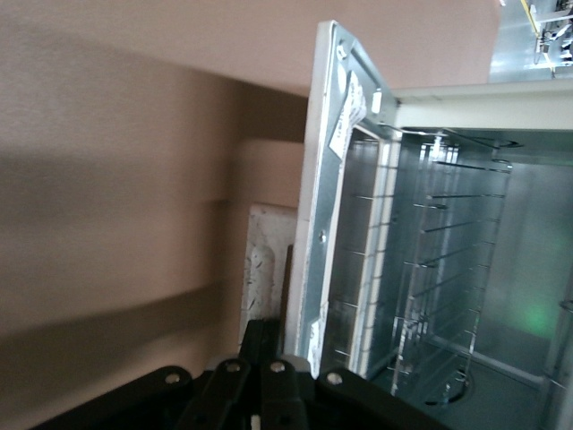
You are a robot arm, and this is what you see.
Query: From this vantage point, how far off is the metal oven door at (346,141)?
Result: around 14.5cm
